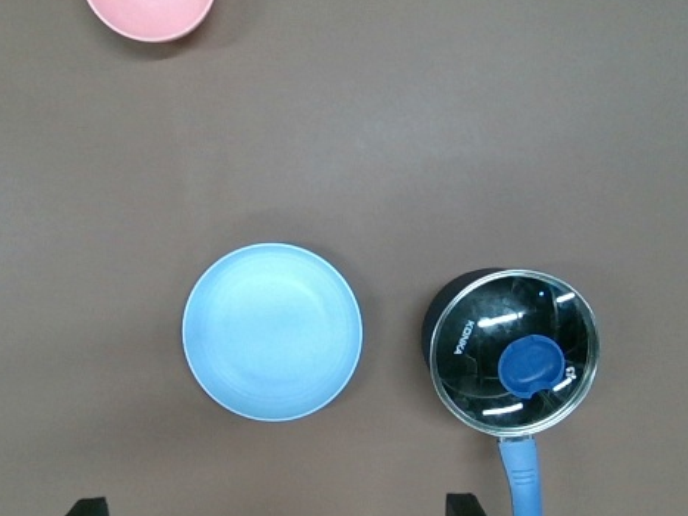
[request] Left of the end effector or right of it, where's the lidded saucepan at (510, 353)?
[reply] Right for the lidded saucepan at (510, 353).
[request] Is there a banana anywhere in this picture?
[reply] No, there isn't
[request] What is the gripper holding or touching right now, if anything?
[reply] Nothing at all
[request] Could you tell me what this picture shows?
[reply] A light blue round dish and a dark saucepan with a glass lid and blue handle sit on a plain greyish-brown surface, with part of a pink bowl at the top edge and two dark gripper tips at the bottom.
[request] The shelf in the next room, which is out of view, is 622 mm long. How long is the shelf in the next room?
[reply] The shelf in the next room is 622 mm long.
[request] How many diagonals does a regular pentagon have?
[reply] A regular pentagon has five diagonals.
